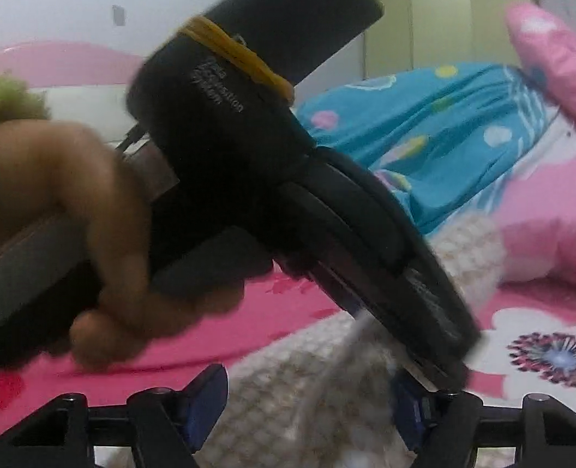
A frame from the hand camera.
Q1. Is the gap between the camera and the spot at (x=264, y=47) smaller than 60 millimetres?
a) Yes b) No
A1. b) No

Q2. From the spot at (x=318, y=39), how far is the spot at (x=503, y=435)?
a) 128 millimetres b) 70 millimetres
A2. a) 128 millimetres

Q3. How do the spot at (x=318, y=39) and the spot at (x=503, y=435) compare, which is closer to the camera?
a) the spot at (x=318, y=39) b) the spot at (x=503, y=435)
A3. b) the spot at (x=503, y=435)

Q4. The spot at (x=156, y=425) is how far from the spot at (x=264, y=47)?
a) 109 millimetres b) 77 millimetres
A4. a) 109 millimetres

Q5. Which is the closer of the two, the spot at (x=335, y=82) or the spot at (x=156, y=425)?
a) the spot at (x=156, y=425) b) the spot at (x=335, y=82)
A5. a) the spot at (x=156, y=425)

